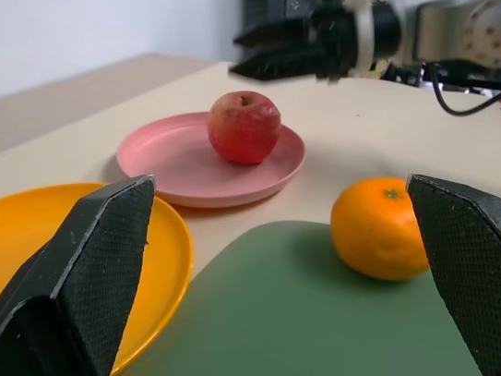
Before I pick it up, is the apple wider than 0.2m? (yes/no)

no

Which of the pink plate and the orange is the camera farther from?

the pink plate

Of the apple and the green tray, which one is farther from the camera?

the apple

